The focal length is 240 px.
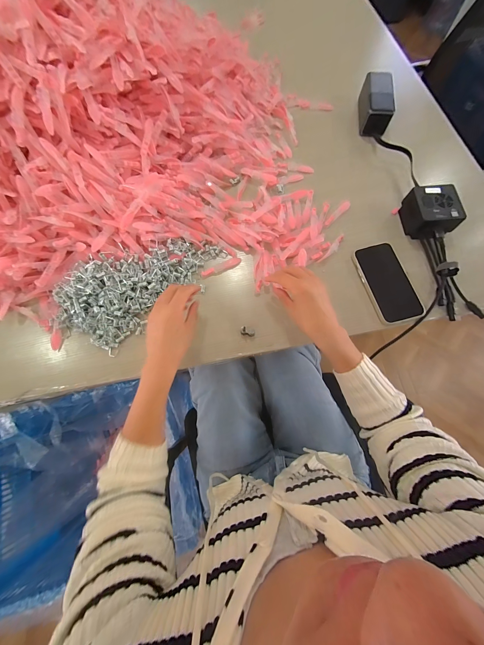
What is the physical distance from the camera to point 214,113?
1.520 feet

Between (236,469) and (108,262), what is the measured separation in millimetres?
455

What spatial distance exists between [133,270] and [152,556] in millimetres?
380

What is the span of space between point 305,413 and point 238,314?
227 mm

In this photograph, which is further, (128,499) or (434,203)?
(434,203)

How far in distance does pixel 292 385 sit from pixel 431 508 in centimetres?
23.2

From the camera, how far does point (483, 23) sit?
937mm

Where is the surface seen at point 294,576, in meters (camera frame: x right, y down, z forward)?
(0.046, 0.223, 0.206)

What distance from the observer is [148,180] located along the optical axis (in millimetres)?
420

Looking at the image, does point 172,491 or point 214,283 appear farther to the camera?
point 172,491

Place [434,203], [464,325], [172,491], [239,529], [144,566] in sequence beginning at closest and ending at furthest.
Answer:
[144,566] → [239,529] → [434,203] → [172,491] → [464,325]

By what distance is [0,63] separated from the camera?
13.39 inches

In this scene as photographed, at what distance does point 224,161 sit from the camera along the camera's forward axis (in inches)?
19.41

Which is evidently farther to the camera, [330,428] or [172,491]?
[172,491]

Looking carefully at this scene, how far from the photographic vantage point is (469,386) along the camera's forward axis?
1.088 m

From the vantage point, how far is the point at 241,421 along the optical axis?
0.448m

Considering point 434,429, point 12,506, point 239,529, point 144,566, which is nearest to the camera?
point 144,566

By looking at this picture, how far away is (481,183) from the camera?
48.4cm

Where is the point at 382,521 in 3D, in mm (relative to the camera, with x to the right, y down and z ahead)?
(127, 181, 214)

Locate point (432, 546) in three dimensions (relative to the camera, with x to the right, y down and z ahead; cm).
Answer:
(14.8, 17.4, 18.3)

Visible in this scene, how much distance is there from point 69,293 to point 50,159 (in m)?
0.220

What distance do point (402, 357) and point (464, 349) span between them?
29.6 centimetres

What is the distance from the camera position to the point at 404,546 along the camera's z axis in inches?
7.45
